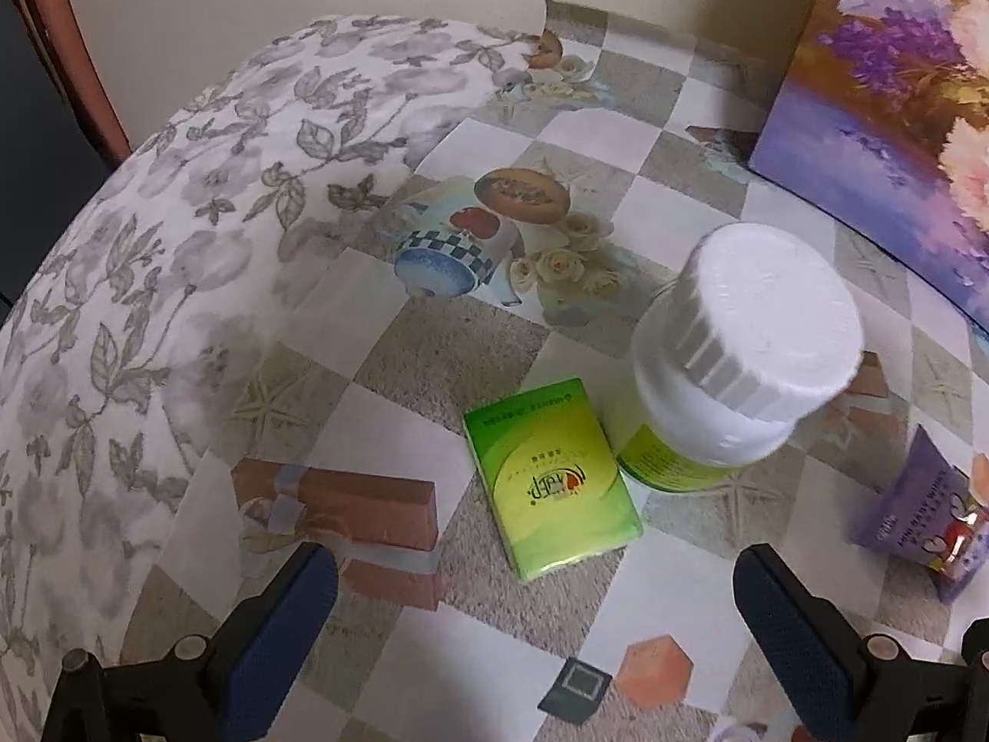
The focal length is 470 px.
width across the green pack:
5cm
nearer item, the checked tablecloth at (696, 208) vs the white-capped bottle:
the white-capped bottle
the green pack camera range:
16cm
